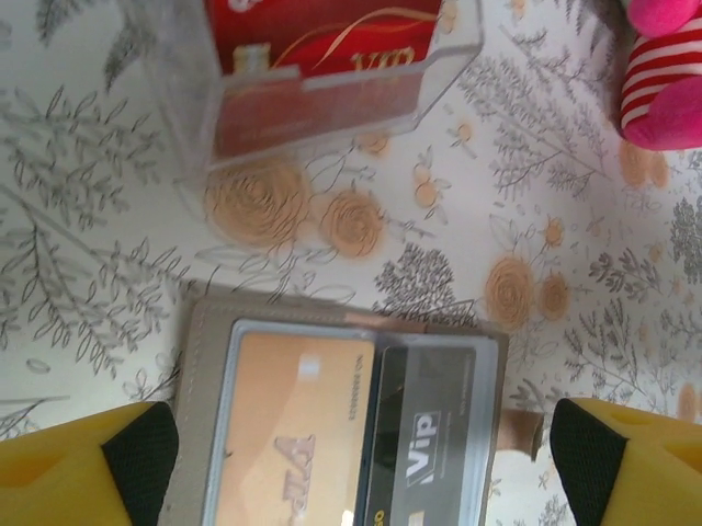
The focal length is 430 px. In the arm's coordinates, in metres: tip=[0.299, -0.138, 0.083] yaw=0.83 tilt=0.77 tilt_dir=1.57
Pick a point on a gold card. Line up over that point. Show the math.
Gold card: at (291, 468)
Spot straight below the gripper: (254, 371)
Error right in the picture ≈ 0.013 m
Error up in the picture ≈ -0.036 m
Picture right, in the arm's axes = (cos(yaw), sin(yaw)) = (cos(0.83), sin(0.83)) = (0.675, 0.738)
Picture up, in the arm's axes = (-sin(yaw), cos(yaw)) = (-0.738, 0.675)
Move = error right · picture right + error up · picture up = 0.013 · (0.675, 0.738) + (-0.036) · (-0.738, 0.675) = (0.035, -0.015) m
Goal = tip + move = (0.299, -0.138) + (0.035, -0.015) = (0.334, -0.153) m
Distance to move = √(0.035² + (-0.015)²) = 0.038 m
Lined up already (within 0.02 m)? 0.038 ≥ 0.02, so no
